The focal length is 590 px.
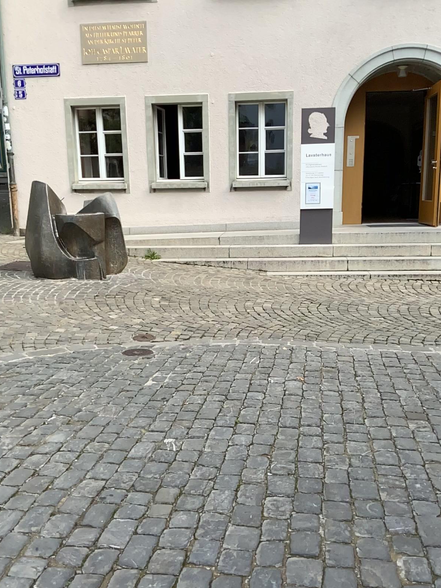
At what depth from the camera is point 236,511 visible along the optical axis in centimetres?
245

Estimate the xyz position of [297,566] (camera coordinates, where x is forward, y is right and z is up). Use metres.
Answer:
(2.09, 0.28, -0.98)

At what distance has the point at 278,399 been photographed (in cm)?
379

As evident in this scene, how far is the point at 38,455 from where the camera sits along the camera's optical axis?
9.72 ft

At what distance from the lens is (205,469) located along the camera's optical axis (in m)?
2.82

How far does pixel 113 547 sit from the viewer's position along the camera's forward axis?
7.21 feet

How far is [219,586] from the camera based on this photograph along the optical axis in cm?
199

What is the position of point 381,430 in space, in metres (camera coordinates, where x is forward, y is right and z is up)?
(3.33, 0.92, -0.78)

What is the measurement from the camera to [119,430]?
3.28m

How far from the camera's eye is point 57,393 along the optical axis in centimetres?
388

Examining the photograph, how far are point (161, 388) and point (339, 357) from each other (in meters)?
1.55

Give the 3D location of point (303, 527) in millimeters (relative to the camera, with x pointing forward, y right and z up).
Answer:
(2337, 333, -940)

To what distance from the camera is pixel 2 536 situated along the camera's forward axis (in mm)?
2286

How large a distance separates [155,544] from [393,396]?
2.19 meters

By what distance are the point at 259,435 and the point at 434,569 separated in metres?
1.28
